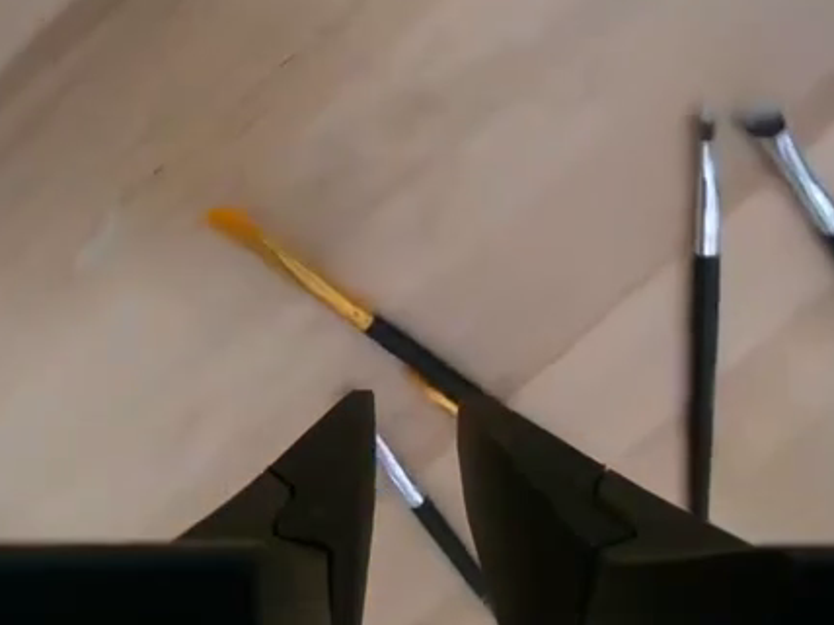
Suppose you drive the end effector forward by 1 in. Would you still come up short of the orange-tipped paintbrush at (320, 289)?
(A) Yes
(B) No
(A)
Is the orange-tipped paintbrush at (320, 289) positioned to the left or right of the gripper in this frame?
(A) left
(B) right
(A)
